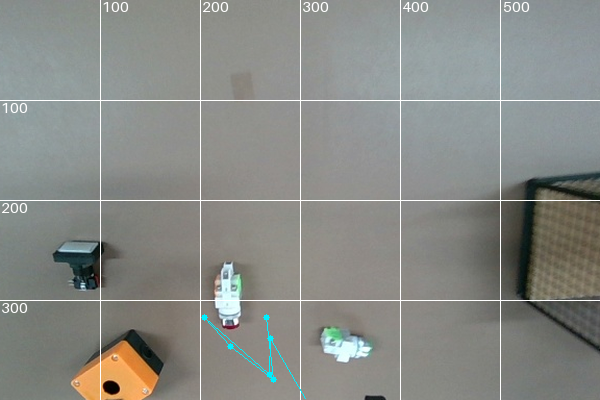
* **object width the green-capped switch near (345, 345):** 4 cm
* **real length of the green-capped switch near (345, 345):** 7 cm
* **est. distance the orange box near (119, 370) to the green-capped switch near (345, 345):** 28 cm
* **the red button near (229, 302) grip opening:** 3 cm
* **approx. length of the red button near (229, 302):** 8 cm
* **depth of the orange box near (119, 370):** 49 cm
